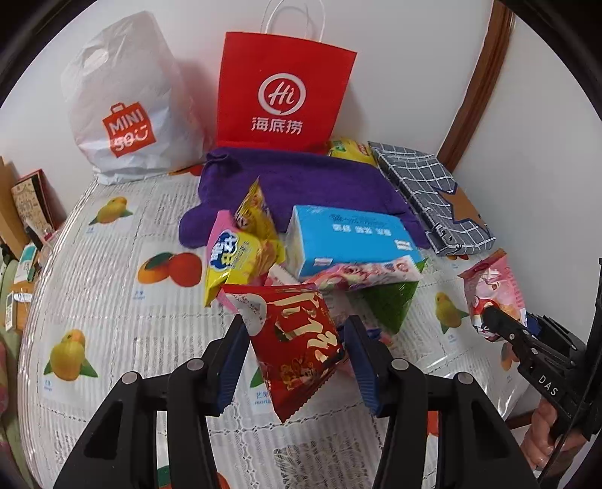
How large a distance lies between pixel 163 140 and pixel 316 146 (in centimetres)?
29.5

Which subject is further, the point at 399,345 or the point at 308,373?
the point at 399,345

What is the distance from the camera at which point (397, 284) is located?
23.8 cm

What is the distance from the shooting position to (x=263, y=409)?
17.0cm

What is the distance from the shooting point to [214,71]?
0.333 m

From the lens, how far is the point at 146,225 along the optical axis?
0.278 meters

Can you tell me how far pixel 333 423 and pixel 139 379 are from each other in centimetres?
17.8

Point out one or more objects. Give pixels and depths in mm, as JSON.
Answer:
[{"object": "fruit-print tablecloth", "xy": [113, 271], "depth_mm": 222}]

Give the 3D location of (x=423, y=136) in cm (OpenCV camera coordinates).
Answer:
(39.2, -38.9, 56.3)

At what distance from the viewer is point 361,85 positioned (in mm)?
424

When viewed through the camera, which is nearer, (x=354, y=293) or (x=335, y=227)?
(x=335, y=227)

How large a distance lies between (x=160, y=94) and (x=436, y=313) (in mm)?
526

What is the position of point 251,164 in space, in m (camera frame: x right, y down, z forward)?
(-0.089, -0.190, 0.416)

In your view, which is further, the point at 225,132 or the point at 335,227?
the point at 225,132

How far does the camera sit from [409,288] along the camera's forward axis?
23.1cm

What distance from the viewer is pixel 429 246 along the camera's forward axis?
37.2 cm

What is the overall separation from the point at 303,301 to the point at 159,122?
375 mm

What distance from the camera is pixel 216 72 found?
0.336m
